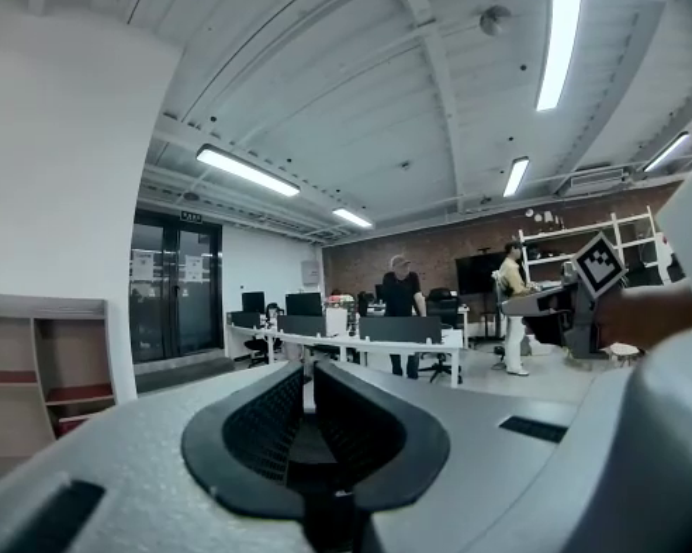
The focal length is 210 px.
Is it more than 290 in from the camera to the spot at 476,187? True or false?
false
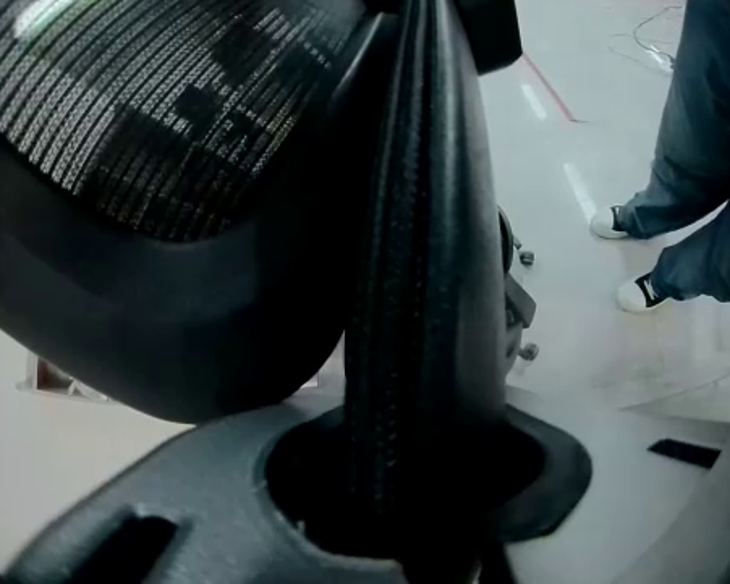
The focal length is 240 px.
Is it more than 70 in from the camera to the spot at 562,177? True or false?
false
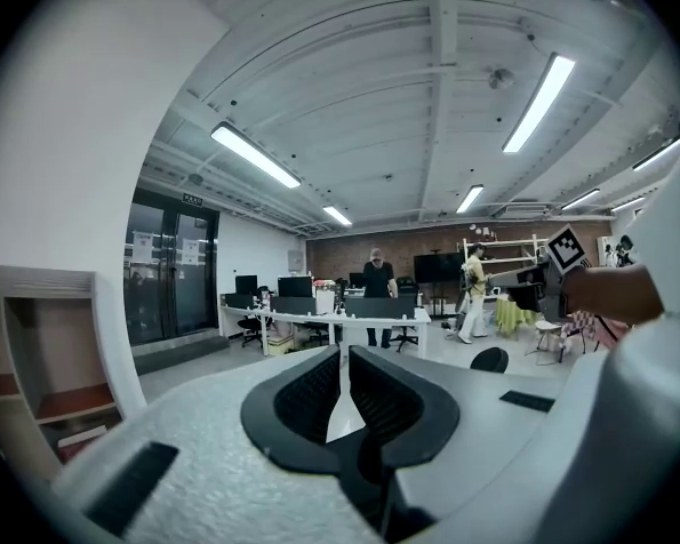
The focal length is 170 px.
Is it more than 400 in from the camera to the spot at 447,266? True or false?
false
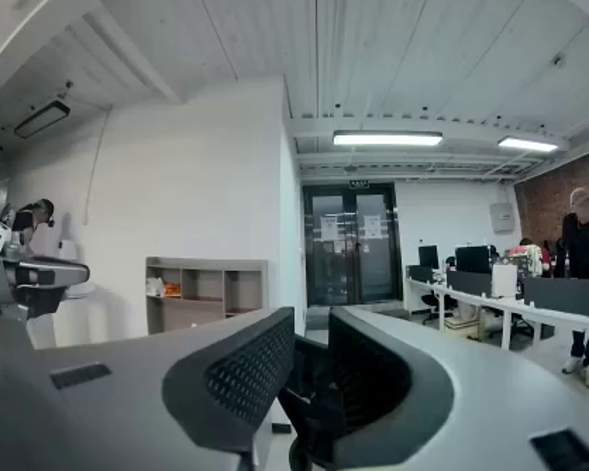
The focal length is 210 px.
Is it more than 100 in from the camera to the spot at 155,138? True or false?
false
